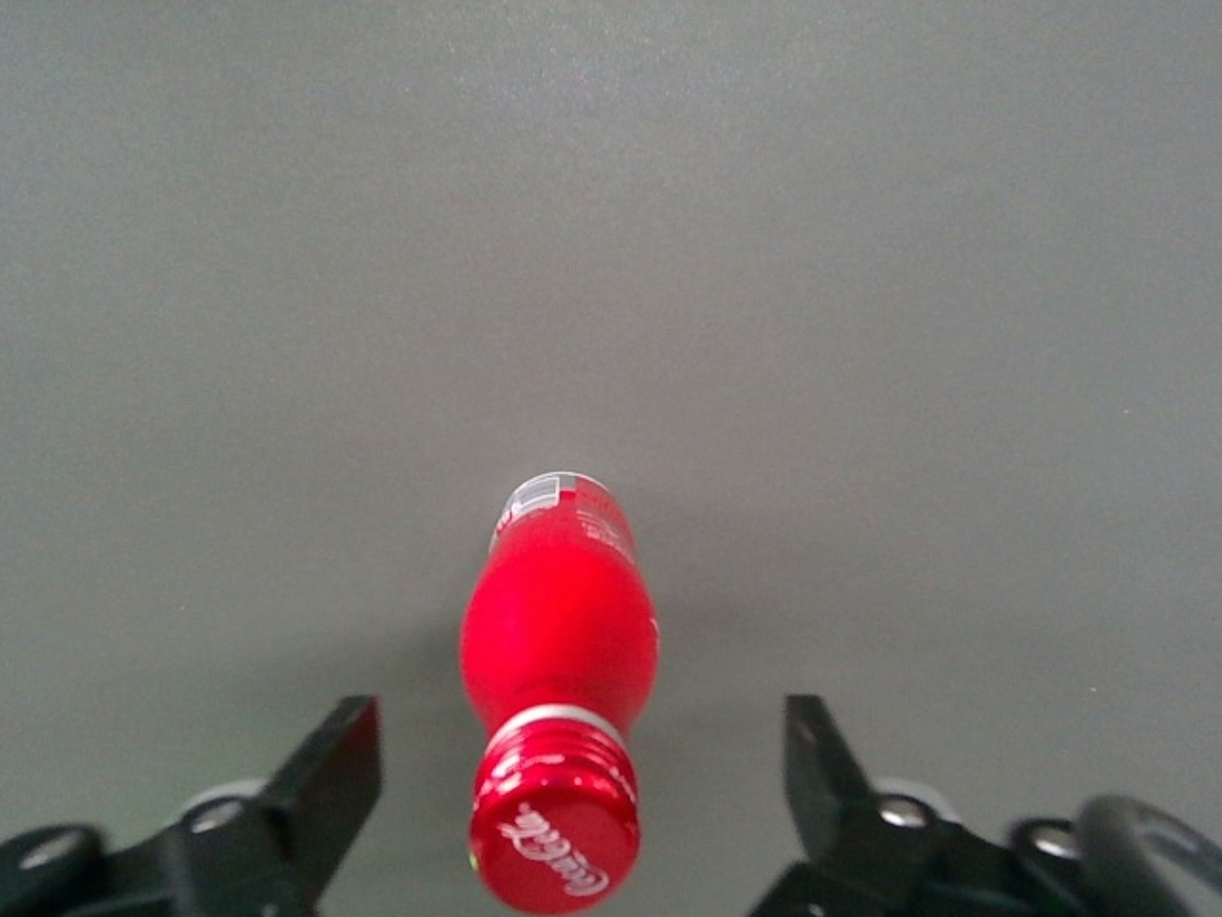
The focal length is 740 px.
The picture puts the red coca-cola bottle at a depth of 170 mm.
